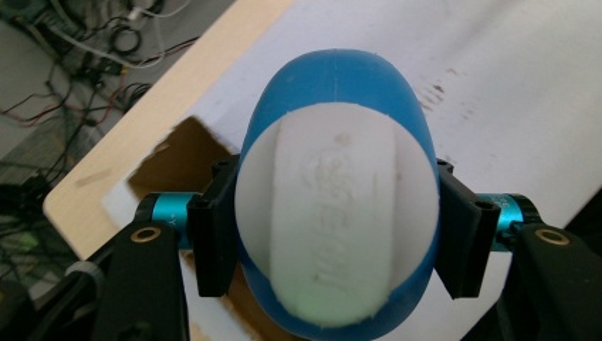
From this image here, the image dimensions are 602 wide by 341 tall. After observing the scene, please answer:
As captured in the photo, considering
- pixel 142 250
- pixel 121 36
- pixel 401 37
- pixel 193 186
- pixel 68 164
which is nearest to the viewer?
pixel 142 250

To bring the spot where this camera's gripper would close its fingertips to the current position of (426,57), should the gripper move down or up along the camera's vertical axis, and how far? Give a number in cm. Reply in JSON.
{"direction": "up", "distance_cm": 17.5}

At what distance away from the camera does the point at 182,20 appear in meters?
1.272

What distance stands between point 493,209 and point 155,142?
0.519 metres

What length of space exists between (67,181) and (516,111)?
71.2 cm

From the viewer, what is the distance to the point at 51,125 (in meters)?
1.245

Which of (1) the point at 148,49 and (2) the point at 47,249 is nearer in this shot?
(2) the point at 47,249

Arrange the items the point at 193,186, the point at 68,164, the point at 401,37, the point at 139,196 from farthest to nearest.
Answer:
the point at 68,164, the point at 401,37, the point at 193,186, the point at 139,196

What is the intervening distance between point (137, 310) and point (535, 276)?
0.247 feet

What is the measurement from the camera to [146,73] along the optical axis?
4.075 ft

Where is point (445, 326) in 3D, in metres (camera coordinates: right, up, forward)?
(0.186, -0.201, 0.396)

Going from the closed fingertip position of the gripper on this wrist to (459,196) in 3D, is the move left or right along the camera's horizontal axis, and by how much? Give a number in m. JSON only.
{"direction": "right", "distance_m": 0.033}

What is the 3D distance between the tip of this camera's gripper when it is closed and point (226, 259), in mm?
44

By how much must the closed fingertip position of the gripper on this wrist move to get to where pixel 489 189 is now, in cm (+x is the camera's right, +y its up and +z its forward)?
(24.5, -1.8, 30.1)

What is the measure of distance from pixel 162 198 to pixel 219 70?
0.467 meters

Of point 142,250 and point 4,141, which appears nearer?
point 142,250

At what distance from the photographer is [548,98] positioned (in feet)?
1.392

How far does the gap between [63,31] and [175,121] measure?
1.264m

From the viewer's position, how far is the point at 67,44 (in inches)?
51.41

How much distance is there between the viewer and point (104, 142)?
522 millimetres

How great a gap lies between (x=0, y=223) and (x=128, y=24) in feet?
2.940

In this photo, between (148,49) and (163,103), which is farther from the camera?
(148,49)

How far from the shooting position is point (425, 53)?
455mm

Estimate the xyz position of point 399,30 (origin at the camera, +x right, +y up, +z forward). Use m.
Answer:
(0.150, 0.213, 0.466)

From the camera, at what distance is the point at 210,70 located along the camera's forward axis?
0.513 meters

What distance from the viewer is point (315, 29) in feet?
1.585

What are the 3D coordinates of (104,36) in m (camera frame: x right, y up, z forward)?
(-0.835, 0.570, 1.296)
